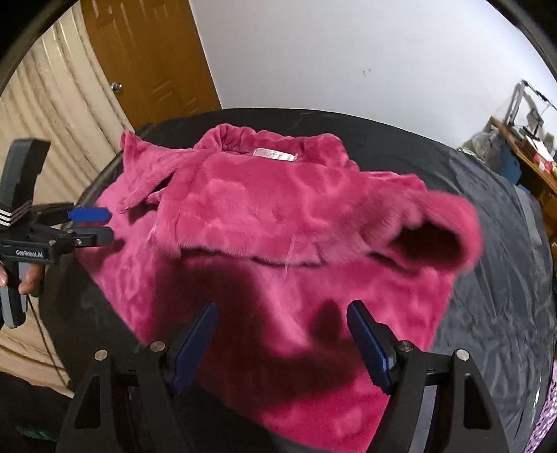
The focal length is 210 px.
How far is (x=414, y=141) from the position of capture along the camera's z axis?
357mm

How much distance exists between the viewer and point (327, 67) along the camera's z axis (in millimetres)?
1058

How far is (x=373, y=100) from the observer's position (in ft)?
3.706

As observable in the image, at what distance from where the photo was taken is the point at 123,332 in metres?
0.216

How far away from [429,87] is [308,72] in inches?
32.20

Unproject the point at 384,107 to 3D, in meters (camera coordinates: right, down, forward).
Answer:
(0.712, -0.925, 1.133)

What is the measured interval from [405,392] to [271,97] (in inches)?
71.41

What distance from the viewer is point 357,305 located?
101 mm

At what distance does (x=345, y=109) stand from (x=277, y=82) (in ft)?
1.769

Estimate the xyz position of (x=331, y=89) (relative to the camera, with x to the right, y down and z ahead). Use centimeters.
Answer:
(35.9, -106.1, 119.2)

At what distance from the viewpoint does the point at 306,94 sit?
51.15 inches

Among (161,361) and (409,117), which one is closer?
(161,361)

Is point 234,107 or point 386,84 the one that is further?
point 234,107

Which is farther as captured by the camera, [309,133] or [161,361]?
[309,133]

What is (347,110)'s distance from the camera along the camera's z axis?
50.57 inches

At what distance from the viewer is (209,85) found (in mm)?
1428

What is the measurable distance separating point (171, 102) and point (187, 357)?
1.777 metres
